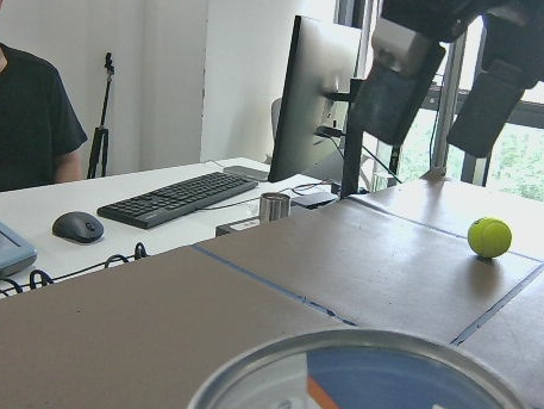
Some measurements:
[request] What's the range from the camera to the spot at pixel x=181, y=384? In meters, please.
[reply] About 0.517 meters from the camera.
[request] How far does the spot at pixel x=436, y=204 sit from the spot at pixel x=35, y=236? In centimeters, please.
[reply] I'd say 79.5 centimeters.
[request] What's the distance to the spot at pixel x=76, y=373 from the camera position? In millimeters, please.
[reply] The spot at pixel x=76, y=373 sits about 523 millimeters away.
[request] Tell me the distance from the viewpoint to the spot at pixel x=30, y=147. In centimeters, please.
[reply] Roughly 141.6 centimeters.
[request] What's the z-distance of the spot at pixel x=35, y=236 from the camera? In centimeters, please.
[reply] Approximately 107.4 centimeters.
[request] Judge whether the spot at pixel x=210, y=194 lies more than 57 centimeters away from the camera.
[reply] Yep
